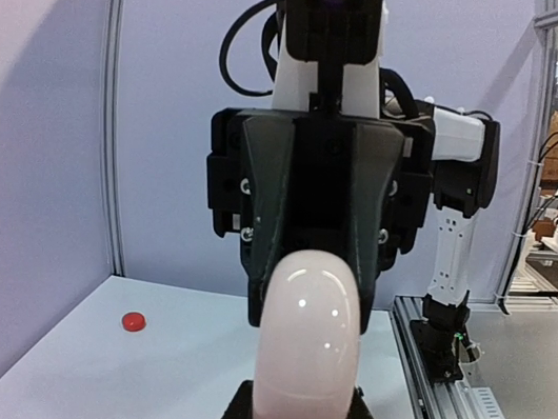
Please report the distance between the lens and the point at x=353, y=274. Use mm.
It's 83 mm away.
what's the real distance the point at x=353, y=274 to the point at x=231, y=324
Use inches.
Just about 26.7 in.
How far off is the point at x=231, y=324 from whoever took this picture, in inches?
About 28.0 in from the camera.
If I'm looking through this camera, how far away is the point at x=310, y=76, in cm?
14.7 cm, roughly.
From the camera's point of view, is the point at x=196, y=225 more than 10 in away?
yes
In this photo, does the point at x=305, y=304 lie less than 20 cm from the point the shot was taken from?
yes
